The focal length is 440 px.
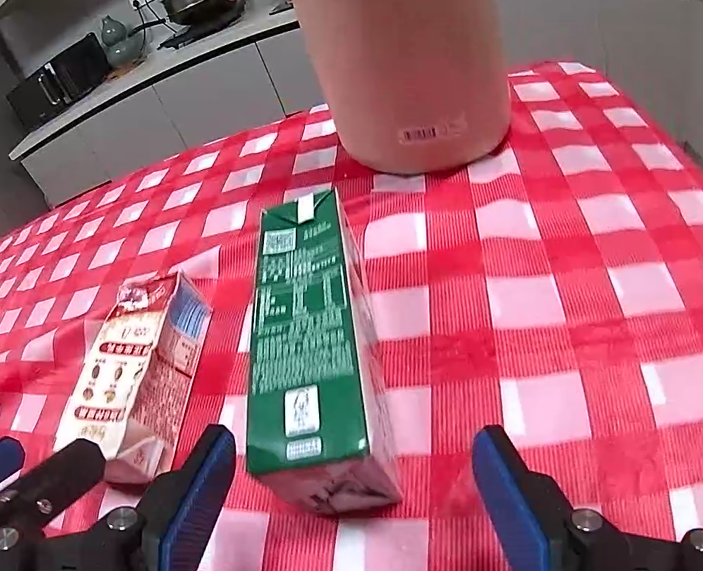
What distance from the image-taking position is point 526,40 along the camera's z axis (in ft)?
4.044

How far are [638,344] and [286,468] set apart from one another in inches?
5.92

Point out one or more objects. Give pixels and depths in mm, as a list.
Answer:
- green-and-white carton (313,355): 132 mm

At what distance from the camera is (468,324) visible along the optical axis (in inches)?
7.40

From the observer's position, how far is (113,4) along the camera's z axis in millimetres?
1549

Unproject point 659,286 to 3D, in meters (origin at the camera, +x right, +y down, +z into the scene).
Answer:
(0.147, -0.003, 0.170)

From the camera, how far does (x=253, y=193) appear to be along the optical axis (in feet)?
1.038

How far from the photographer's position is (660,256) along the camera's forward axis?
18.0cm

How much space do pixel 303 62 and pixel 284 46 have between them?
89mm

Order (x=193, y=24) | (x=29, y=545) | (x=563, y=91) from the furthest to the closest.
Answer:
(x=193, y=24)
(x=563, y=91)
(x=29, y=545)

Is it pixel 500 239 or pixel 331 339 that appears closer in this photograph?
pixel 331 339

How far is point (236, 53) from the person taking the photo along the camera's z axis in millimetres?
1314

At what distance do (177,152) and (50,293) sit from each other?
145.8 centimetres

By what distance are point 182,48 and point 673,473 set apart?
1799 mm

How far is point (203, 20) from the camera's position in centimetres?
144.5

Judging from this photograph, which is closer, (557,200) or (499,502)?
(499,502)

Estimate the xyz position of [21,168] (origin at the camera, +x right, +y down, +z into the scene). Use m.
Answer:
(-1.693, -0.643, 1.701)

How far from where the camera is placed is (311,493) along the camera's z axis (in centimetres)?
12.5
